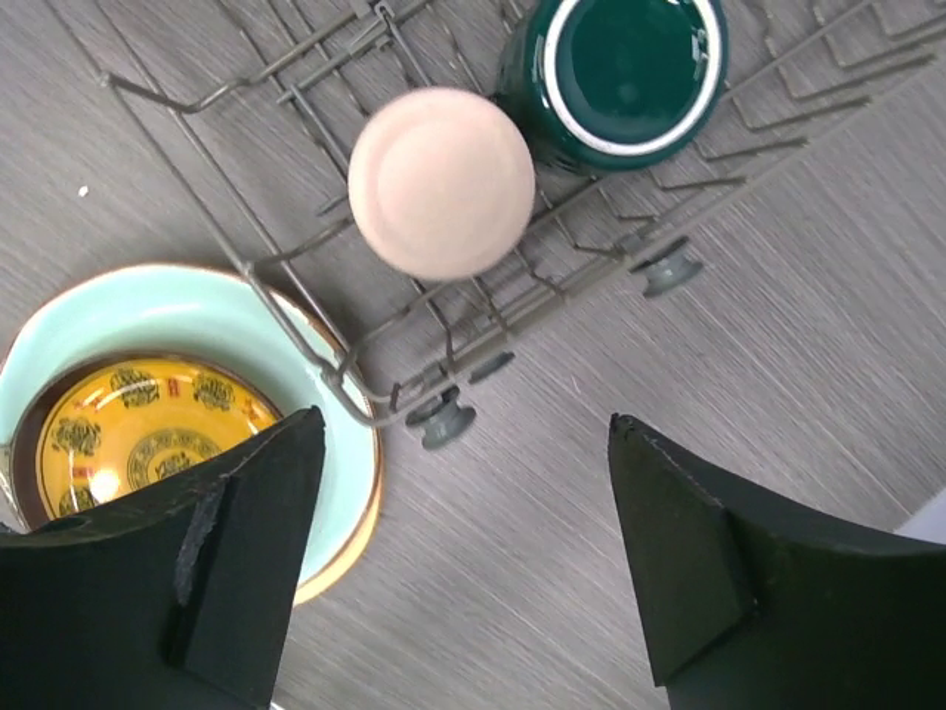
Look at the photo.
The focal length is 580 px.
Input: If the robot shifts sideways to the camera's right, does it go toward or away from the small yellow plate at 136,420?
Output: away from
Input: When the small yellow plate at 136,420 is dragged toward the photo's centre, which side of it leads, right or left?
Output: right
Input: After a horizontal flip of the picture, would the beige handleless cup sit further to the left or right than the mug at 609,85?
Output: right
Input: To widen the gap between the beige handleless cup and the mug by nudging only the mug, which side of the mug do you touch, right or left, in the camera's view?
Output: left
